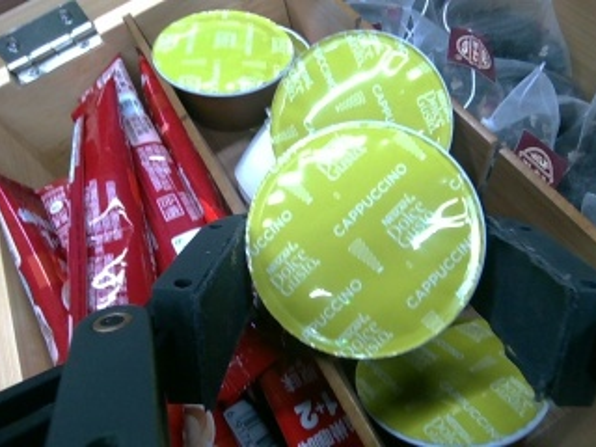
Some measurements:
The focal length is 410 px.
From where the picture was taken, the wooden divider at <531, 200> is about 10.3 centimeters away.
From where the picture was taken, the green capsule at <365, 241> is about 7.9 centimeters away.
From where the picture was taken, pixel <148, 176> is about 13.3 centimeters away.
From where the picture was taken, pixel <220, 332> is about 7.5 centimeters away.
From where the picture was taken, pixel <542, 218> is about 10.2 centimeters away.
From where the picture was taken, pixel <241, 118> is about 15.6 centimeters away.
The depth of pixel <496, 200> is 11.7 centimeters.
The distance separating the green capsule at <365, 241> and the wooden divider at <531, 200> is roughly 5.5 centimeters.
